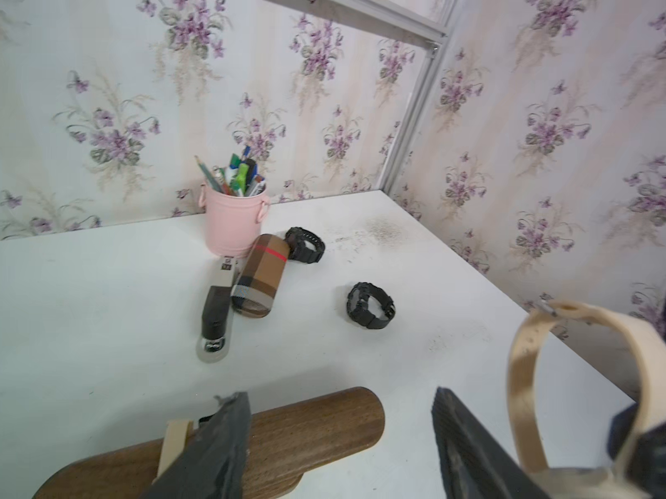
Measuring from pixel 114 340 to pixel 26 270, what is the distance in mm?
165

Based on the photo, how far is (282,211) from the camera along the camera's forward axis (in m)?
0.634

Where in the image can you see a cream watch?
[526, 380]

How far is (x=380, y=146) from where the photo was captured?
80.4 cm

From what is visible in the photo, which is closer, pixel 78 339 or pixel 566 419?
pixel 78 339

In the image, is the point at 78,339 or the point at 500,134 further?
the point at 500,134

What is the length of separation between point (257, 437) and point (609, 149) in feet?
2.329

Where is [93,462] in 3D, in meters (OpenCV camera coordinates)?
(-0.161, 0.135, 0.198)

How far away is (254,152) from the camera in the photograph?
0.593 m

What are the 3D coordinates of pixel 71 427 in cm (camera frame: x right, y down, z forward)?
(-24.8, 15.9, 27.8)

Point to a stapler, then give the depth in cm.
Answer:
[214, 316], 33.1 cm

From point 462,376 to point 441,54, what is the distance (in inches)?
27.43

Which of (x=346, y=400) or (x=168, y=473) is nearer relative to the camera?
(x=168, y=473)

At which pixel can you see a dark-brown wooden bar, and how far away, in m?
[317,425], 0.250 m

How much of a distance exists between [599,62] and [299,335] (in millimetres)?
693

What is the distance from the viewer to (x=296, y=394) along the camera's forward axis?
34.9cm

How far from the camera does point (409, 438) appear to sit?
34.3 centimetres

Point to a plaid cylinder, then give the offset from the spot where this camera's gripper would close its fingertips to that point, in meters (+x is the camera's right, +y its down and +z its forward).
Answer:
(261,276), offset (-0.110, -0.011, 0.327)

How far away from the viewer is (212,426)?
3.10 inches

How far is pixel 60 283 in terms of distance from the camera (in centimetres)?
38.1

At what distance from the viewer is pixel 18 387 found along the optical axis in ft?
0.955
